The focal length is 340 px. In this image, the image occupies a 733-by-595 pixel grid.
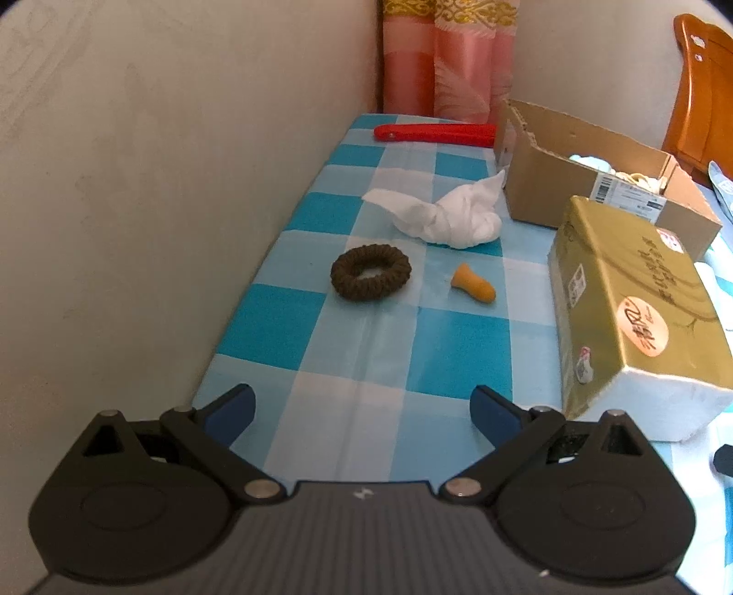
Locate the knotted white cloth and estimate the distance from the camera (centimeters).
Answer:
[446,215], 21.2 centimeters

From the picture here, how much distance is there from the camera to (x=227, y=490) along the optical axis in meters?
0.061

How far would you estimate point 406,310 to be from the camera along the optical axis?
0.196m

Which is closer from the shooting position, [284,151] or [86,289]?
[86,289]

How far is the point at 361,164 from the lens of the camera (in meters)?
0.317

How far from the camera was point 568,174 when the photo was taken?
203mm

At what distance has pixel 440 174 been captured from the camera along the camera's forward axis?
0.303m

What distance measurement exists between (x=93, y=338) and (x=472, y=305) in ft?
0.630

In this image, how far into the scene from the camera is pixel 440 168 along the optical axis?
31.1cm

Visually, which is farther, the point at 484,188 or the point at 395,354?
the point at 484,188

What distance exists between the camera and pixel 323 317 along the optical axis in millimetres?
194

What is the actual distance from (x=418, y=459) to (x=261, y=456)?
71mm

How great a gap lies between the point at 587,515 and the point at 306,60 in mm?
315

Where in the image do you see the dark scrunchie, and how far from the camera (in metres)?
[369,271], 0.210 metres

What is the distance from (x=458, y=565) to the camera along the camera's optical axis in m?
0.040

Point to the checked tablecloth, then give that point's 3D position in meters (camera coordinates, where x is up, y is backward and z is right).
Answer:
(389, 362), at (-0.028, -0.173, 0.014)

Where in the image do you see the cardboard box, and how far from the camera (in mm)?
(590,183), 202 mm

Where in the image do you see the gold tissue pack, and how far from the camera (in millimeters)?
(627,311), 112 millimeters

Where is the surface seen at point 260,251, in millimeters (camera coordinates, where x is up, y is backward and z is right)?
(38, -225, -69)

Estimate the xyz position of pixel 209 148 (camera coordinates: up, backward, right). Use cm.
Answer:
(7.9, -14.5, -7.6)

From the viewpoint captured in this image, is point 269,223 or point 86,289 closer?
point 86,289

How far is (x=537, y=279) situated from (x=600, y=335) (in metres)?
0.094
